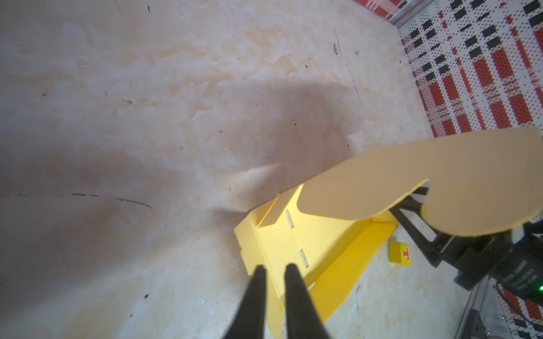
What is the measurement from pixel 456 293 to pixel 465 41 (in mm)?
605

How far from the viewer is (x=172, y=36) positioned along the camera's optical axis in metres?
0.191

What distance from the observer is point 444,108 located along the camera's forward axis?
1.911 feet

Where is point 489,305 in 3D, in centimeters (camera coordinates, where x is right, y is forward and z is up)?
(55.0, 49.2, -33.4)

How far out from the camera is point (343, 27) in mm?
395

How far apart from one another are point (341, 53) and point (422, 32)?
17.49 inches

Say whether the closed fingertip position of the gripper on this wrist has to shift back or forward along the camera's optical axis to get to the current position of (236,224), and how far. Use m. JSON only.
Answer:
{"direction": "forward", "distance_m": 0.090}

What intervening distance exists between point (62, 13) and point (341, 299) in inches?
12.85

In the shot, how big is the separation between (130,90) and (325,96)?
0.840ft

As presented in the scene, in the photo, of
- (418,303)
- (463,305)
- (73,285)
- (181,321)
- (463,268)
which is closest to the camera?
(73,285)

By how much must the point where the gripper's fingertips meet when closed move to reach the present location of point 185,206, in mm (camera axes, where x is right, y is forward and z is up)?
(-76, 70, 19)

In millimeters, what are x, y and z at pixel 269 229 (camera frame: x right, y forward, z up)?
(-6, 199, -60)

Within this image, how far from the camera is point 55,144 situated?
0.129m

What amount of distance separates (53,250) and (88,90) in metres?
0.106

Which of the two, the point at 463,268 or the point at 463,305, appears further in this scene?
the point at 463,305

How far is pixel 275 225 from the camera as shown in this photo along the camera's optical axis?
0.204 m

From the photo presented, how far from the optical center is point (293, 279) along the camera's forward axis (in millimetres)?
82

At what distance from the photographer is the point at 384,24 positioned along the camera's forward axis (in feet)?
1.777

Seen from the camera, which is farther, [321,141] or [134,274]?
[321,141]

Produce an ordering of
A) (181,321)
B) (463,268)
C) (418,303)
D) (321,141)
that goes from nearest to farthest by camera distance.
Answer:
(181,321), (463,268), (321,141), (418,303)

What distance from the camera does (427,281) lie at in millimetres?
358

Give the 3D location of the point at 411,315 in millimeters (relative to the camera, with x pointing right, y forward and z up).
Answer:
(218, 308, -223)

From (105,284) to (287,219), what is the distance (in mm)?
156

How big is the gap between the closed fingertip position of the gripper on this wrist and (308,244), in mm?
140

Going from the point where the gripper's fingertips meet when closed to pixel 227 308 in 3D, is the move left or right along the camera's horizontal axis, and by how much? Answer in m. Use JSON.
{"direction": "left", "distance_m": 0.040}

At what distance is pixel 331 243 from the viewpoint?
0.809 feet

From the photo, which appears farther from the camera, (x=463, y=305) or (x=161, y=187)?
(x=463, y=305)
